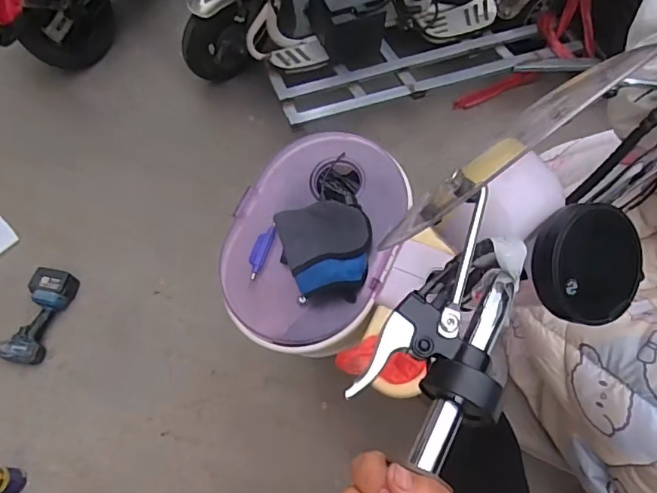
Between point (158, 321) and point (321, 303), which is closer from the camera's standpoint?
point (321, 303)

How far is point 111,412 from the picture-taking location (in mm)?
1327

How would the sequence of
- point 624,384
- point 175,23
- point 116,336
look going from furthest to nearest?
point 175,23 > point 116,336 > point 624,384

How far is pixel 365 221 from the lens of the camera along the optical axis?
743 mm

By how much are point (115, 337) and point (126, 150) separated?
0.644 m

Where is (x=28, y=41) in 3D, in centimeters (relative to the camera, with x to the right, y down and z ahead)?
(-114.1, -78.0, 187.4)

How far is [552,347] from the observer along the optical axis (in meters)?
0.752

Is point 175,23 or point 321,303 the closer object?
point 321,303

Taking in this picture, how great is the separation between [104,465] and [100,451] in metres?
0.038

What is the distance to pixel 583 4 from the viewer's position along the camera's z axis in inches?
68.13

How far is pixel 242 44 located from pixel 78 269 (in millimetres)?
962

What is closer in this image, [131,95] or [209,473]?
[209,473]

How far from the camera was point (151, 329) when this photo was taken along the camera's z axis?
1473 millimetres

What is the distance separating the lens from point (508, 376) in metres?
1.024

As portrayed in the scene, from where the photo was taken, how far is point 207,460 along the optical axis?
1292 millimetres

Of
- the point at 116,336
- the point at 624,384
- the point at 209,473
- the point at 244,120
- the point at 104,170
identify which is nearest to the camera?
the point at 624,384

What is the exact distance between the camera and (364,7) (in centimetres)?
159.0

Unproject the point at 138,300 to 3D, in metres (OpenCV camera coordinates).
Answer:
(-0.589, 0.167, 1.528)

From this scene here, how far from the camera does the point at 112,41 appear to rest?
2033 mm

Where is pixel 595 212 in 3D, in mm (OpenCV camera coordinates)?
(247, -32, 457)

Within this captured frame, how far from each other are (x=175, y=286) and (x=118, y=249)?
0.792 ft

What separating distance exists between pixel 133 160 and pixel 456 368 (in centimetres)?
158.6

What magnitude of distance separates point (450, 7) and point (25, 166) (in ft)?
5.401
